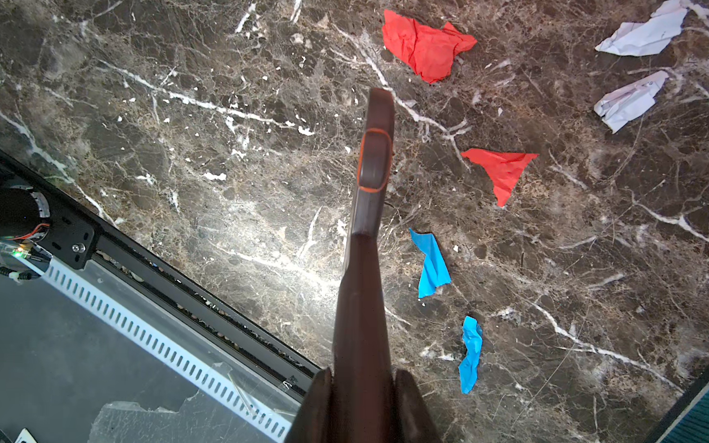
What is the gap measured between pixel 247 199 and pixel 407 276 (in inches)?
9.06

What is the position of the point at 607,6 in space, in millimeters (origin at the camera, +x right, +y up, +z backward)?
(272, 216, -296)

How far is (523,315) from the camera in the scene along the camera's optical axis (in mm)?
335

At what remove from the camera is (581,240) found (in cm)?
31.8

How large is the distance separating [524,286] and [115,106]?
0.577 meters

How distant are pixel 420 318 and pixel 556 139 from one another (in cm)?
25.6

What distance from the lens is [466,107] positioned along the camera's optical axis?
324mm

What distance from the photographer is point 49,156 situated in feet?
1.327

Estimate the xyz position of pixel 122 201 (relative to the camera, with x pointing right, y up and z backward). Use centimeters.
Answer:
(-32.7, 2.6, -39.6)

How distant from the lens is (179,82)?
369mm

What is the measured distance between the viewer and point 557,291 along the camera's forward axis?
32.7 centimetres

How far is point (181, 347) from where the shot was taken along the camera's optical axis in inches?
15.79

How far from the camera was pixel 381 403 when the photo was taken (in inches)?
3.05

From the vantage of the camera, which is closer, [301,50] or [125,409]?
[301,50]

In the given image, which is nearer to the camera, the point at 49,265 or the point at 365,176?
the point at 365,176

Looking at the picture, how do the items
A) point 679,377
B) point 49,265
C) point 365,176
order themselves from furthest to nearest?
point 49,265
point 679,377
point 365,176

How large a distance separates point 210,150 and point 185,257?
5.63 inches

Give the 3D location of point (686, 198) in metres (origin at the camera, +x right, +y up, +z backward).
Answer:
(0.371, 0.025, -0.300)

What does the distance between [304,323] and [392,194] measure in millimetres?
201

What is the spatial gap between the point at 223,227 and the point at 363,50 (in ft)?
0.914

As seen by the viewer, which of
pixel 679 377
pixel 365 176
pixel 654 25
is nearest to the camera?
pixel 365 176

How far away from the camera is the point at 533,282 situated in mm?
330
